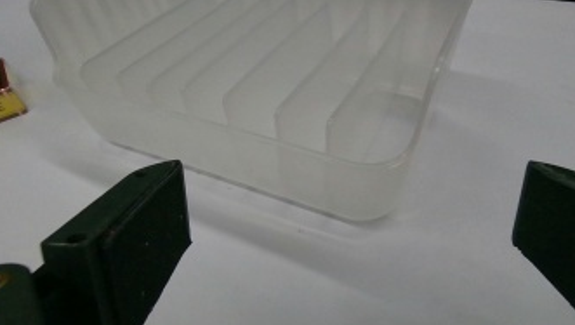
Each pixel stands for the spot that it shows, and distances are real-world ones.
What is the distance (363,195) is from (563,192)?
0.100 m

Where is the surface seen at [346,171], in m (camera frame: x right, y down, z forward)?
(0.026, 0.004, 0.164)

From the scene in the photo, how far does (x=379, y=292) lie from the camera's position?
0.171 meters

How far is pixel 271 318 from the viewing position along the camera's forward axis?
169 mm

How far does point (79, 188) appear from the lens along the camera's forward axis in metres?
0.242

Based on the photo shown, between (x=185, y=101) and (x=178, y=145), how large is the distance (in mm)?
34

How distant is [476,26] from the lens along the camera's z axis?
338mm

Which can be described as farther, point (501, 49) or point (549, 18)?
point (549, 18)

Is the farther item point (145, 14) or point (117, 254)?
point (145, 14)

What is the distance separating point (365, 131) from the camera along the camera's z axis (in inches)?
8.51

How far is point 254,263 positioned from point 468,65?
0.233 metres

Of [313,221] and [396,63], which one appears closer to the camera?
[313,221]

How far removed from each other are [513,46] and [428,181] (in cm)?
18.5

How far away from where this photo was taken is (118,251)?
67 mm

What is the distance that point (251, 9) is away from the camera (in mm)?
262

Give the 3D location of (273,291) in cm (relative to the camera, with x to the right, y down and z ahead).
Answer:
(-0.6, 6.1, 17.9)

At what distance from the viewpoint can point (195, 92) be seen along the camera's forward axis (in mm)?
199

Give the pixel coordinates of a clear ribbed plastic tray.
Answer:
[237, 152]
